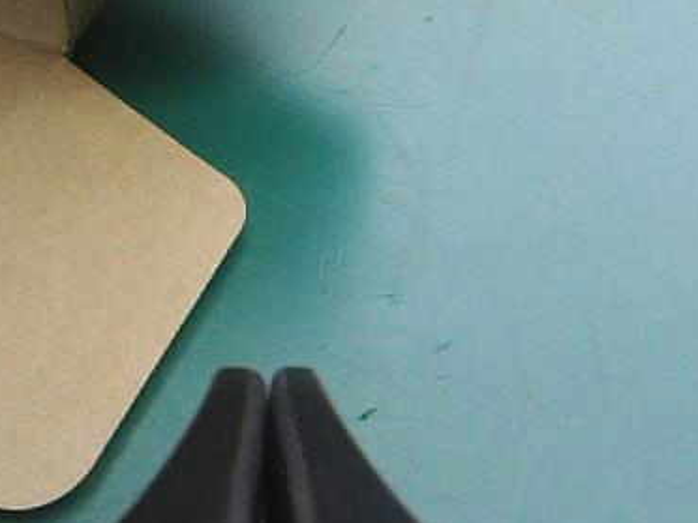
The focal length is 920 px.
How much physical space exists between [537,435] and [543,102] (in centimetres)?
13.8

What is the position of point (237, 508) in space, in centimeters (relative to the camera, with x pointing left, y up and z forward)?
(1.0, -2.3, 8.6)

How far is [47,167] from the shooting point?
0.314 m

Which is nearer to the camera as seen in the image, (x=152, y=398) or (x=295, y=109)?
(x=152, y=398)

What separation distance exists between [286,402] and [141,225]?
20.7 cm

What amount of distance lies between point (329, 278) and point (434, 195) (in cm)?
5.2

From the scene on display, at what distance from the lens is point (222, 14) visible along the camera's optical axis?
37.7 centimetres

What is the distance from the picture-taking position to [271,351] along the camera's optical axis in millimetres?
282

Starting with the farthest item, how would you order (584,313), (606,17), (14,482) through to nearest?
1. (606,17)
2. (584,313)
3. (14,482)

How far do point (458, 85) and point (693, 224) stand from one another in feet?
0.317

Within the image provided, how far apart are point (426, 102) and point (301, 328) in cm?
11.3

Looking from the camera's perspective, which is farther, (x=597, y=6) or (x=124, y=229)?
(x=597, y=6)

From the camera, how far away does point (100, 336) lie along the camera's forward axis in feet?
0.910

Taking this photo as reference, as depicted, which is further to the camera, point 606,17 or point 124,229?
point 606,17

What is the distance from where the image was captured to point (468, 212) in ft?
1.052

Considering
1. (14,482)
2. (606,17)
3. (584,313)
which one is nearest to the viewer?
(14,482)

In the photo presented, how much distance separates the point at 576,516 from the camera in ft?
0.855

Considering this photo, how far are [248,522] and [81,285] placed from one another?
0.214 m

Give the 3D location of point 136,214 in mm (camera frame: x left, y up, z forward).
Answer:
(71, 16, 306)

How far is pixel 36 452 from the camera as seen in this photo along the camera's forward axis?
255 millimetres

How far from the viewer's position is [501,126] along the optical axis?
34.7 cm

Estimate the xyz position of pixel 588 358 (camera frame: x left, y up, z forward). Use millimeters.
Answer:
(-71, -29, 290)

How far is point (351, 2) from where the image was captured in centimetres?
38.6
